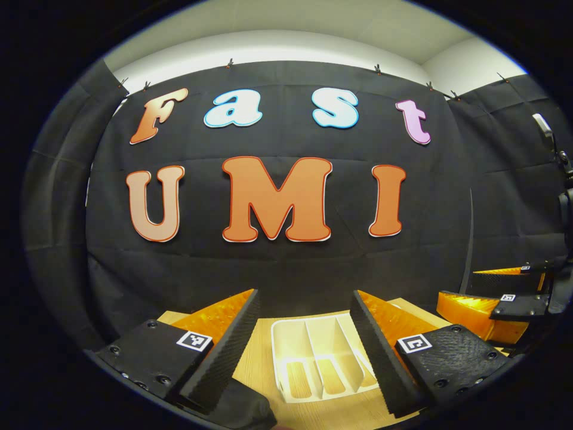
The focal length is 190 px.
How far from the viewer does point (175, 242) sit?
1.859ft

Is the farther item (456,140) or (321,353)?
(456,140)

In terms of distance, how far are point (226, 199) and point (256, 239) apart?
0.167 m

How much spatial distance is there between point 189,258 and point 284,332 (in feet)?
1.349

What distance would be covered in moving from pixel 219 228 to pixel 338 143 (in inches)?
19.28

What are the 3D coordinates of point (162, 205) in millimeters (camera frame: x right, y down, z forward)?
(-430, -40, 557)

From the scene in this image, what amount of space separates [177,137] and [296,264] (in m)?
0.653

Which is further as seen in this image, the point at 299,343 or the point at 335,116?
the point at 335,116

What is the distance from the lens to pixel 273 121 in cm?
56.4

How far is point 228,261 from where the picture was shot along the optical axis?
58.8 centimetres

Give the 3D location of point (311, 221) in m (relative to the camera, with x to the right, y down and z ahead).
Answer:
(0.076, 0.024, 0.572)

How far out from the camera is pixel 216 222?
0.570m

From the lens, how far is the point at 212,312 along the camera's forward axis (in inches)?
3.78

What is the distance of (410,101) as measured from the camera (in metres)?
0.557

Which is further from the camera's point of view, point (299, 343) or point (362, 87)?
point (362, 87)

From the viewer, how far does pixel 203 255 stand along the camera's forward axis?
57.9cm

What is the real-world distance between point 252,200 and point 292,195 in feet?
0.388

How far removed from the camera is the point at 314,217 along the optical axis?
57.2 centimetres

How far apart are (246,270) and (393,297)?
596mm

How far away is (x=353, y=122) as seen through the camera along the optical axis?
573 millimetres

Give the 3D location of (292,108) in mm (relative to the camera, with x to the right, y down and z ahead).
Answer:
(10, -414, 565)
